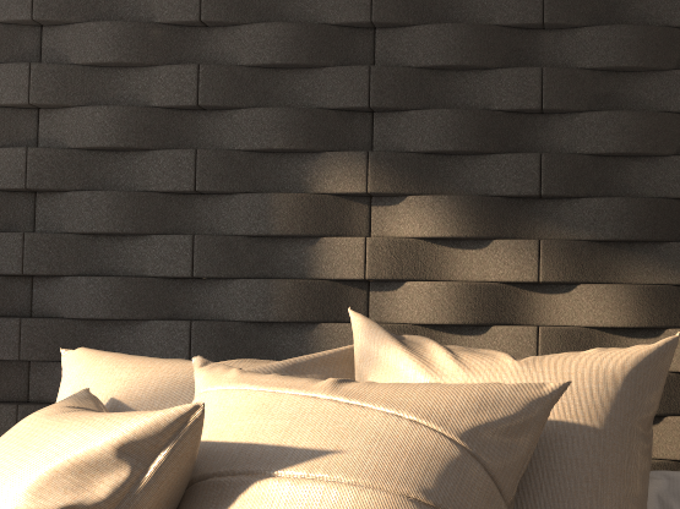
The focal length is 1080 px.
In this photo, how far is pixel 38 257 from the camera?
2.69 metres

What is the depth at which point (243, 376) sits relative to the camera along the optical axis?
1783mm

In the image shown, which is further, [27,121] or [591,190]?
[27,121]

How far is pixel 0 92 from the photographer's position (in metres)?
2.74

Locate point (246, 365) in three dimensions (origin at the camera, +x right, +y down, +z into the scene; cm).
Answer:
(-17, 20, 204)

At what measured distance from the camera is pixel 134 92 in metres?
2.69

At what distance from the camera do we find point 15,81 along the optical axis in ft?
8.95

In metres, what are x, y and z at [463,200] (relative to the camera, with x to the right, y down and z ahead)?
(0.28, -0.13, 2.46)

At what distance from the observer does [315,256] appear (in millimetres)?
2561

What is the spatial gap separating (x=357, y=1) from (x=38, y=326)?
3.46 feet

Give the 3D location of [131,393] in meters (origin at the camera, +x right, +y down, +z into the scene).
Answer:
(-0.35, 0.24, 1.98)

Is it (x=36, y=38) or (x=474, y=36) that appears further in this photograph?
(x=36, y=38)

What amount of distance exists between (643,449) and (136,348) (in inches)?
51.1

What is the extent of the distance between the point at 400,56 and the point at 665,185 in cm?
69

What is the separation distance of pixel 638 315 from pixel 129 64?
52.2 inches

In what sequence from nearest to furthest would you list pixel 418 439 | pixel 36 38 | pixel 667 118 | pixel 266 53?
pixel 418 439, pixel 667 118, pixel 266 53, pixel 36 38

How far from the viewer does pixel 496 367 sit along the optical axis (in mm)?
1863

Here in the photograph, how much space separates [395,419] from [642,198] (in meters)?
1.06

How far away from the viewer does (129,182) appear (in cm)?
268

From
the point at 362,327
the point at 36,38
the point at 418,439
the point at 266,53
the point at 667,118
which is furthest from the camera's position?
the point at 36,38

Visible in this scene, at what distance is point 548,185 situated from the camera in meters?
2.42

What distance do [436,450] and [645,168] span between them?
1.14 metres

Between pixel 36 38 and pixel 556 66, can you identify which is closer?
pixel 556 66
